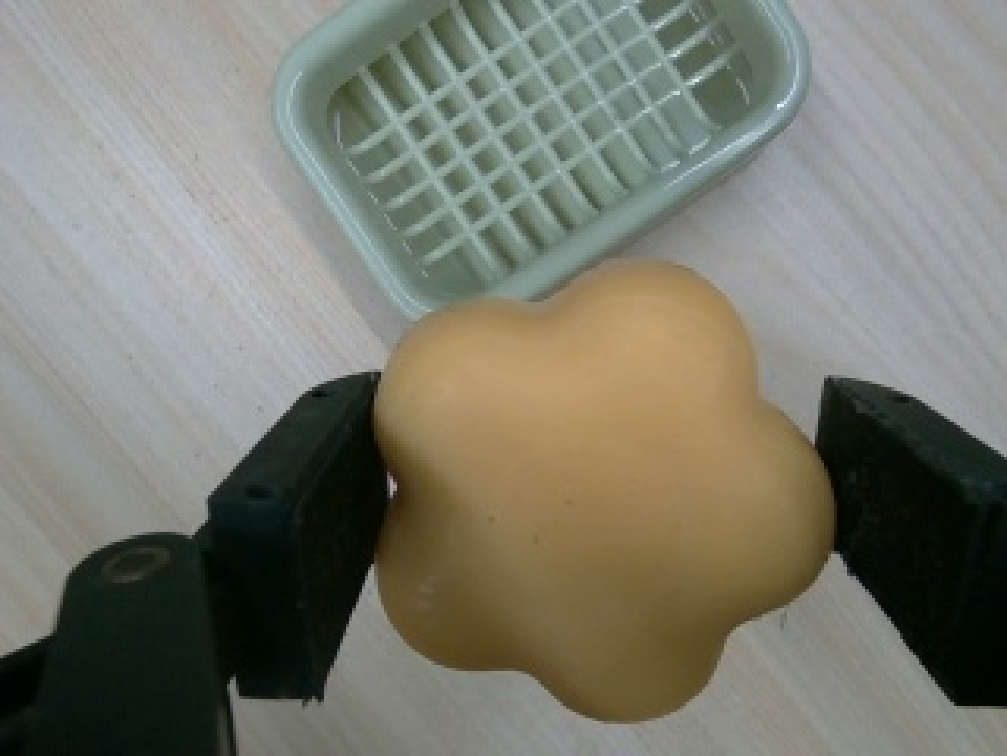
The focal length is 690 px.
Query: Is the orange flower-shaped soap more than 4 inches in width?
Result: No.
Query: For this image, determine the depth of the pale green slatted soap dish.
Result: 7.2 inches.
